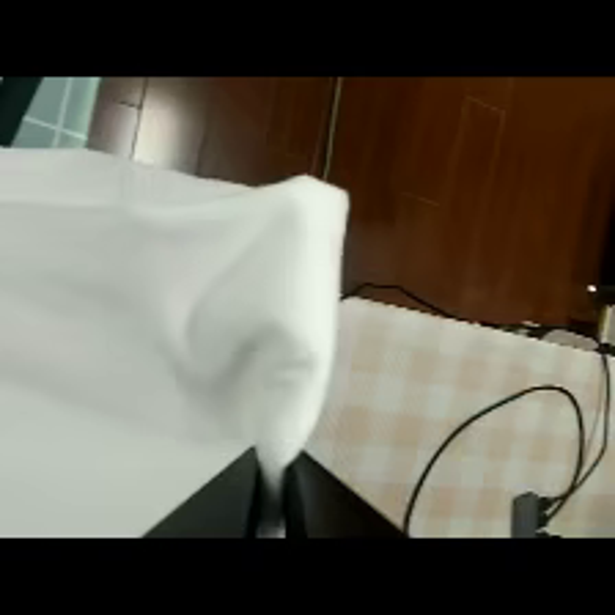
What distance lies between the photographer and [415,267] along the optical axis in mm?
1759

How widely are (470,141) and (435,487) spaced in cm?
143.8

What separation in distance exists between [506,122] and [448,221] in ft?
1.263

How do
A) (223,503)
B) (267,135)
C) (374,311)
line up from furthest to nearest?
(267,135)
(374,311)
(223,503)

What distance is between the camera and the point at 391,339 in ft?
2.105

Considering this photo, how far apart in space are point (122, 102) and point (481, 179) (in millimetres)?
1084

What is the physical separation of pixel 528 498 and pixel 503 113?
1492 millimetres

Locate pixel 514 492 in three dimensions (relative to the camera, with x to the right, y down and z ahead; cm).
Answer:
(29.4, 17.9, 74.9)

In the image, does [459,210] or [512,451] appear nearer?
[512,451]

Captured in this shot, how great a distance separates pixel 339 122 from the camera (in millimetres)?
1612

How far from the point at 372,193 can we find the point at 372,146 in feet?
0.401

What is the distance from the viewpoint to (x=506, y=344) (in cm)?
72.8

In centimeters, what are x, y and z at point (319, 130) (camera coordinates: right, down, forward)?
(13.4, -53.6, 159.2)

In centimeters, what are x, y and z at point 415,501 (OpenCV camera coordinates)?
(15.9, 16.9, 67.1)

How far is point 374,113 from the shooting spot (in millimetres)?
1667

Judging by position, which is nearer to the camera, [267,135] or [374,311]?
[374,311]

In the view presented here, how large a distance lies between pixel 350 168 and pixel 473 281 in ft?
1.761

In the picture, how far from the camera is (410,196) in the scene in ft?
5.709

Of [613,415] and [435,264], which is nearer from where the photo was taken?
[613,415]

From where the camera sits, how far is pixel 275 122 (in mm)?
1529

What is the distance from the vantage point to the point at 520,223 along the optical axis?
6.438ft

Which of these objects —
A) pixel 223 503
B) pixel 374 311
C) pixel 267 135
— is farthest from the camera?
pixel 267 135

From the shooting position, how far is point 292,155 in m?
1.556
